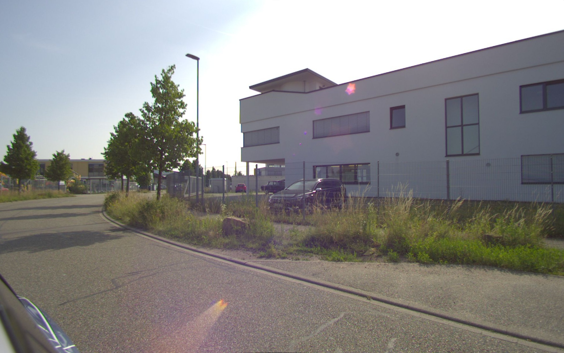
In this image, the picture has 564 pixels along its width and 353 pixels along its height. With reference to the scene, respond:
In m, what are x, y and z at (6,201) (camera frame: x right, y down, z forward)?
(-21.92, 2.06, 23.67)

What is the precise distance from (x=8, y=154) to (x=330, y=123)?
96.8 ft

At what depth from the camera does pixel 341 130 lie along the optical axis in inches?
940

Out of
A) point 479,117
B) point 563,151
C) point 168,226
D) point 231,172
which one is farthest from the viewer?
point 479,117

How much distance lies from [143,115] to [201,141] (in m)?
2.21

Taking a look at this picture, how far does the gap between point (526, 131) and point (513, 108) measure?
1423 mm

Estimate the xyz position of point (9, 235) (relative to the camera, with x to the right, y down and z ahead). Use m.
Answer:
(-7.90, 1.72, 8.63)

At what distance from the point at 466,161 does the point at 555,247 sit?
14.0 m

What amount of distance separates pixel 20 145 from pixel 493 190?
37.9 meters

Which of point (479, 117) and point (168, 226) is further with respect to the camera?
point (479, 117)

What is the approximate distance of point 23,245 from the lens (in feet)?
23.9

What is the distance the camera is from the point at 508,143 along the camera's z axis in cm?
1686

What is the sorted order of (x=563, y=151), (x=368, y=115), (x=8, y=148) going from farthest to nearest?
(x=8, y=148) → (x=368, y=115) → (x=563, y=151)

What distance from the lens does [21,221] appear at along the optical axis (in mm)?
11920

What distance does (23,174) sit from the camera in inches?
1070

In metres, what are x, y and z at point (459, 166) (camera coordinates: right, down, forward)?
(11.41, -0.52, 18.38)

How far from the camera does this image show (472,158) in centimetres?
1797

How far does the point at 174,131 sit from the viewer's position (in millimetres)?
11076

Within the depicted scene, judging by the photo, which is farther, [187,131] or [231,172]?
[231,172]

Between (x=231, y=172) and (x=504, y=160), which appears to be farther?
(x=504, y=160)

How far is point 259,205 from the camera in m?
12.0

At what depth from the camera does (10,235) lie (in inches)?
338

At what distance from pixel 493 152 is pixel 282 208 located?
47.0 ft
